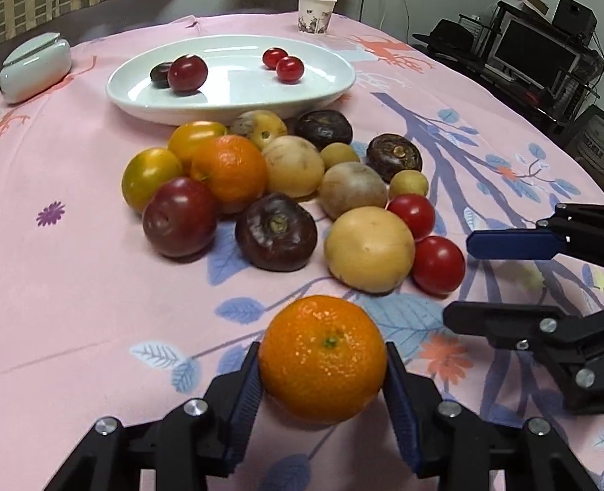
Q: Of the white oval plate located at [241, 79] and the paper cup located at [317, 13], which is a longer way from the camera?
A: the paper cup
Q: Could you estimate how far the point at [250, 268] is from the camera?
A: 15.7 centimetres
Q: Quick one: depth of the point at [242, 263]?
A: 15.7 centimetres
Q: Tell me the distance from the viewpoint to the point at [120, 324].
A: 12.6 centimetres
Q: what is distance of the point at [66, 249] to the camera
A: 14.9 centimetres
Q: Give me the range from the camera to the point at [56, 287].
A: 13.2 centimetres
